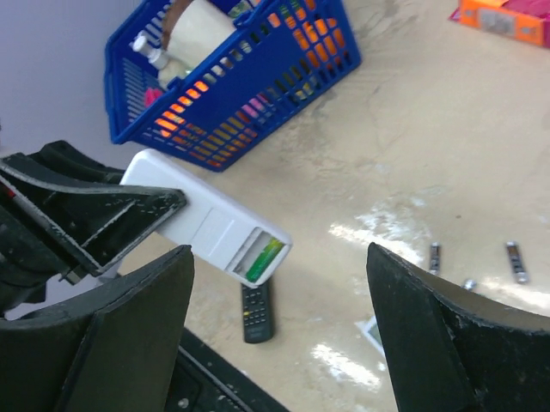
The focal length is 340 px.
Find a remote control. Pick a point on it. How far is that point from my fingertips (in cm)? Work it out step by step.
Where the fingertips would meet: at (278, 251), depth ≈ 14.9 cm
Remote control: at (256, 299), depth ≈ 48.1 cm
Forward = object depth − fingertip depth = 48.1 − 14.9 = 33.2 cm
Right of the fingertips ≈ -3.5 cm
Down from the fingertips ≈ 10.8 cm
Total distance = √(forward² + right² + down²) = √(33.2² + (-3.5)² + 10.8²) = 35.1 cm
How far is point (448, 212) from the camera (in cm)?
40.1
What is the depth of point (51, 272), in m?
0.266
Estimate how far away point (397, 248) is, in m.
0.421
